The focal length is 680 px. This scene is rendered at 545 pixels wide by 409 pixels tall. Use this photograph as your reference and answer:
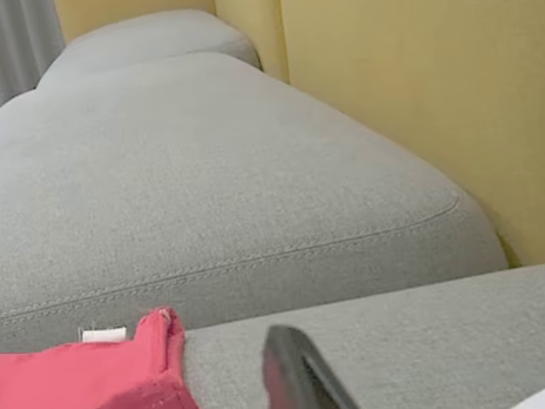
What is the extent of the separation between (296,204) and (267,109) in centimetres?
30.5

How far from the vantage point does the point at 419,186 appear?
615mm

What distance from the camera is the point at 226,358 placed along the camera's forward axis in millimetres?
332

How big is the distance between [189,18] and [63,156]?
5.063 feet

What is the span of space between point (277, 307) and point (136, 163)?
253 millimetres

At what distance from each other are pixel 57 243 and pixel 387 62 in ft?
1.59

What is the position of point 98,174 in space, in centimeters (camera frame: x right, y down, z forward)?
(-17.7, -3.3, 68.7)

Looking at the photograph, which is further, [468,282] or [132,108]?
[132,108]

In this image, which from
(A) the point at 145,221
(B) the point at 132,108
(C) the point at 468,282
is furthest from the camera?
(B) the point at 132,108

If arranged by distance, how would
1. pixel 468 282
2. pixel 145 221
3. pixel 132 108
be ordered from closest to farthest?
pixel 468 282 < pixel 145 221 < pixel 132 108

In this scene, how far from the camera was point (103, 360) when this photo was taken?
0.34 m

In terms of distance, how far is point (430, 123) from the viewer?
76.1 cm

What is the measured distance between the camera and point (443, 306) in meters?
0.37

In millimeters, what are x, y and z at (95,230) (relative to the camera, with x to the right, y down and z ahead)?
(-151, 21, 574)

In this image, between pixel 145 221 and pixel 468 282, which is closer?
pixel 468 282

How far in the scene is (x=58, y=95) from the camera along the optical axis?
1218 millimetres

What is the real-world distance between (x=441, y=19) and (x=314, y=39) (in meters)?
0.55

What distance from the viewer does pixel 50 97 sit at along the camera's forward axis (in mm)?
1250

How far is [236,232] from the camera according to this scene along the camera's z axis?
55.8 cm

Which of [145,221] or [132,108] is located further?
[132,108]

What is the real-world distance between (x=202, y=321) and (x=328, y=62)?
2.428 ft

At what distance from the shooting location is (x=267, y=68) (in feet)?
5.62

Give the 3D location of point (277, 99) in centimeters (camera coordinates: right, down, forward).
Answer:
(0.2, -13.2, 91.7)
